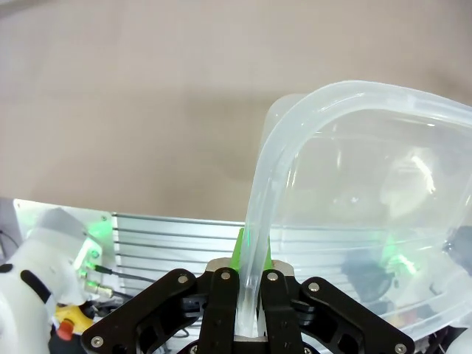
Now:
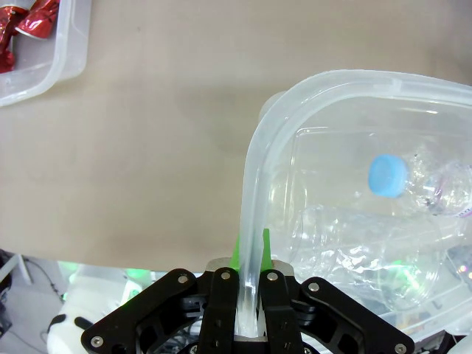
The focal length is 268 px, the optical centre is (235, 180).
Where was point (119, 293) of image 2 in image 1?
[75, 251]
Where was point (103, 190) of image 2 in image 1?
[63, 108]
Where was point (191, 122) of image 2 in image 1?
[168, 29]
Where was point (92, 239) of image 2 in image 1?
[45, 170]
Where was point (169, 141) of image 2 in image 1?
[141, 50]
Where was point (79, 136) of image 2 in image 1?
[47, 48]
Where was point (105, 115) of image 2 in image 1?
[78, 24]
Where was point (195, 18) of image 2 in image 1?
out of view
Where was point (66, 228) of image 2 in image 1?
[20, 158]
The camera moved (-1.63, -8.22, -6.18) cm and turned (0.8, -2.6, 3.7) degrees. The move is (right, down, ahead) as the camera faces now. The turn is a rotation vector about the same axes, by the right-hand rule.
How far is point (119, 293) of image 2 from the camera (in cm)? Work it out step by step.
Same point in image 1: (75, 251)
Lens distortion: too large to triangulate
Depth by eye: about 48.3 cm
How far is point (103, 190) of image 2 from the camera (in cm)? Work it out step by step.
Same point in image 1: (63, 108)
Lens distortion: too large to triangulate
Depth by eye: about 33.6 cm
